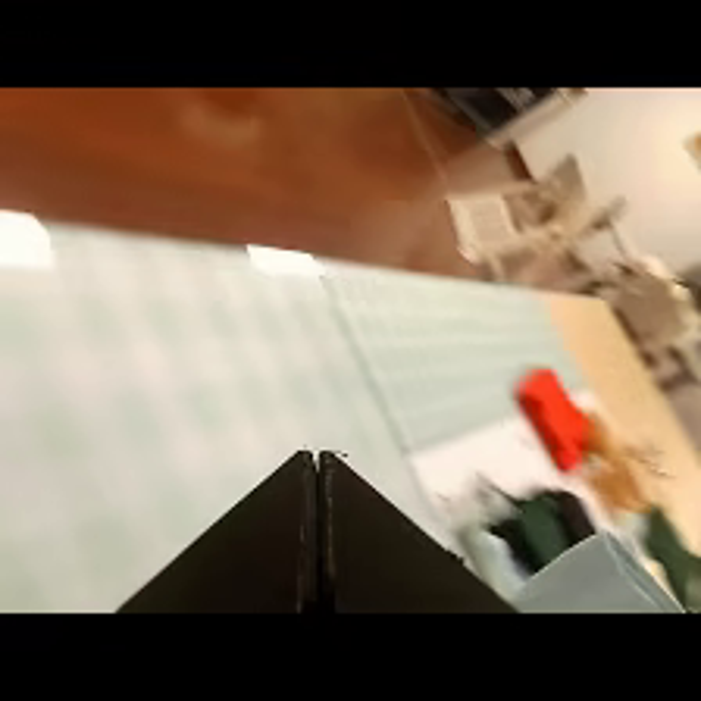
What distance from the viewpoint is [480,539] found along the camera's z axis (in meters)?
0.896

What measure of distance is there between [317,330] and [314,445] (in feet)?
0.502

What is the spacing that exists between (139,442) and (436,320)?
668 mm

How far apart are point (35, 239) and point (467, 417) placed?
2.254 feet

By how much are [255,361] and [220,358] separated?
0.048 m

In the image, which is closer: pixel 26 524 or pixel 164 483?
pixel 26 524

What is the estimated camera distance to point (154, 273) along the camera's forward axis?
63.4 centimetres

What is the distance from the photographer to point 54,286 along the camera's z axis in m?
0.538

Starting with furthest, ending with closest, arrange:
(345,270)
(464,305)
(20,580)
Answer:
1. (464,305)
2. (345,270)
3. (20,580)

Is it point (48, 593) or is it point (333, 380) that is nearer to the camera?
point (48, 593)

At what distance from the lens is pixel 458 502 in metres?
0.923

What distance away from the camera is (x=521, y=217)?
149.03 inches

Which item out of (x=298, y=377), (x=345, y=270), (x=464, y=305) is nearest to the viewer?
(x=298, y=377)

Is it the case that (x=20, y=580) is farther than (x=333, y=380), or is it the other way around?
(x=333, y=380)

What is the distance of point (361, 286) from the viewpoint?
3.151ft

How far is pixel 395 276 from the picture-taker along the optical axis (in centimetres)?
107.0

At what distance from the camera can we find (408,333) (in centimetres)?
102.3

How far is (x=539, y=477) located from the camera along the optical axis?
1203mm

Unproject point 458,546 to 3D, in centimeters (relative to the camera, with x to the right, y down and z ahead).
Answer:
(15.3, 21.3, 87.1)

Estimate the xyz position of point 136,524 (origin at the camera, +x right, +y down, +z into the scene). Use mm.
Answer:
(-131, 111, 515)

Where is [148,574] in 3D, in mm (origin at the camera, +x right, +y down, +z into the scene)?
(-120, 143, 506)

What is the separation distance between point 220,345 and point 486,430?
0.558 metres

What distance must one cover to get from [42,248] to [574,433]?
108.6 centimetres
